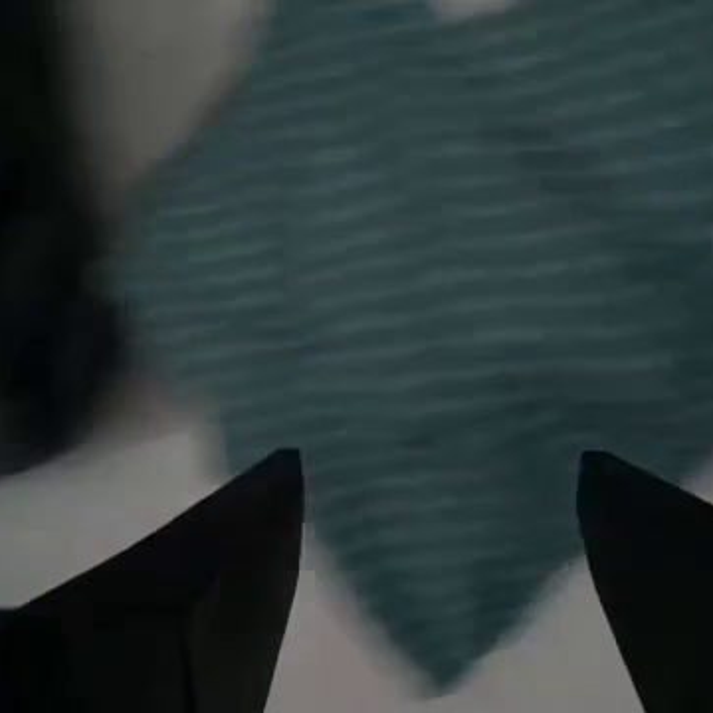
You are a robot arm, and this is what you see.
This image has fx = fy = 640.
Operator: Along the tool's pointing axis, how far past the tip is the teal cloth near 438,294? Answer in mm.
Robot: 93 millimetres
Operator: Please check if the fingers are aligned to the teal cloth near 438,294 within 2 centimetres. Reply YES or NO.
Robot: YES
